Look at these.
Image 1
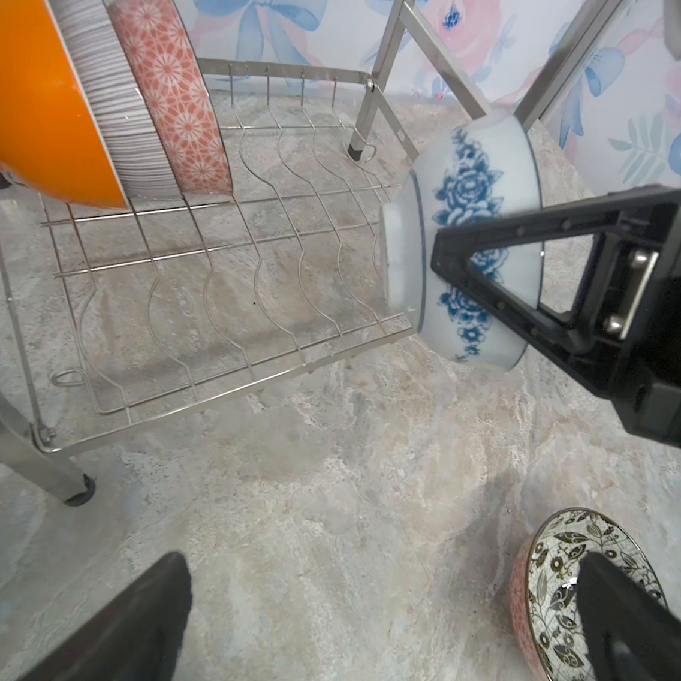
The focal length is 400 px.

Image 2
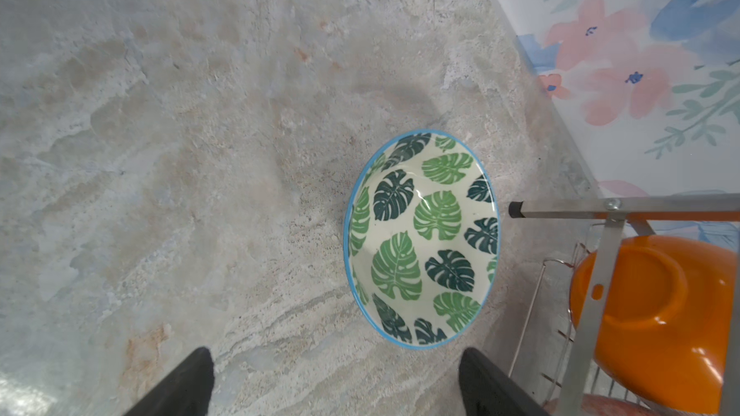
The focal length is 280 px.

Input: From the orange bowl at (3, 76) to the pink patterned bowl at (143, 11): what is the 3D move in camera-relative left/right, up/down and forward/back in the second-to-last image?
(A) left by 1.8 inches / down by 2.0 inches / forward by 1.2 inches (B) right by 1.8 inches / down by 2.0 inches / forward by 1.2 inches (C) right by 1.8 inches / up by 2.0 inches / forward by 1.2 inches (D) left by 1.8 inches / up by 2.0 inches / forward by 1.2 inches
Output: C
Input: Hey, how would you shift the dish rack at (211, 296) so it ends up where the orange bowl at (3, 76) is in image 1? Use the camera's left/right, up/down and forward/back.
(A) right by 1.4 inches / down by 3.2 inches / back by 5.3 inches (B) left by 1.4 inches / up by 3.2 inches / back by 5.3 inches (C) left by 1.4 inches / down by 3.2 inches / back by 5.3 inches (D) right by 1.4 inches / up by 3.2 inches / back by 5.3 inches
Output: B
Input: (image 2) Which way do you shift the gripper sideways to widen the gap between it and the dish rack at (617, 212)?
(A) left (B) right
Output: A
